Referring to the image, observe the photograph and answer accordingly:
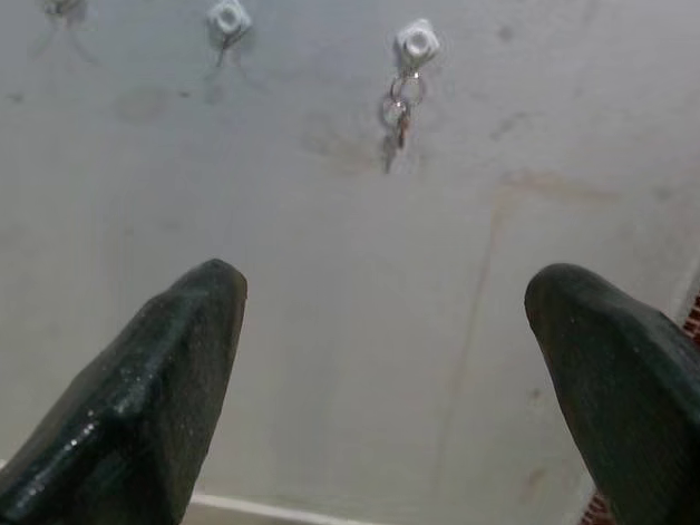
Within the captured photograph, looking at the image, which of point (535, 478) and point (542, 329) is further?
point (535, 478)

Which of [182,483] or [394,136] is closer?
[182,483]

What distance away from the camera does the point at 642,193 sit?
1.988 feet

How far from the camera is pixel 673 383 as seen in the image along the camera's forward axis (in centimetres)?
6.2

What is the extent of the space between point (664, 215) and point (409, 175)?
354 mm

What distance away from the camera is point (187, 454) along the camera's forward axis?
0.071m

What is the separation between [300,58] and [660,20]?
1.408 feet

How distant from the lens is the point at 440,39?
54.7 cm

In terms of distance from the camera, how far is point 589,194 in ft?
2.009

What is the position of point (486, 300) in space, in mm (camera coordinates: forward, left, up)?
(686, -206, -56)

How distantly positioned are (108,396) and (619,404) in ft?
0.244

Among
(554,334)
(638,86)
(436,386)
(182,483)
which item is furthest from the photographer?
(436,386)

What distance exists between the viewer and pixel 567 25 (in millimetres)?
534

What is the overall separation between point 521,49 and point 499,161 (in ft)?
0.447

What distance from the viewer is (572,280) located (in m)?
0.091

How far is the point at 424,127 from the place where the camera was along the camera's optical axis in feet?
1.935

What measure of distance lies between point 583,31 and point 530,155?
0.501 feet

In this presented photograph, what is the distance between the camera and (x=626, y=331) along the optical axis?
71mm

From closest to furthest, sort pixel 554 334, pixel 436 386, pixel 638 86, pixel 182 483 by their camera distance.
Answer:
1. pixel 182 483
2. pixel 554 334
3. pixel 638 86
4. pixel 436 386

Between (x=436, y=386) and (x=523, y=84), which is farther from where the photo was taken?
(x=436, y=386)

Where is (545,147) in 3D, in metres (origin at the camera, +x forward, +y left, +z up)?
(0.591, -0.256, 0.152)

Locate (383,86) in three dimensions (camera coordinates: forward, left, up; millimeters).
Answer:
(571, -43, 225)

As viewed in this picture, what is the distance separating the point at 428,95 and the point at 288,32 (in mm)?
192
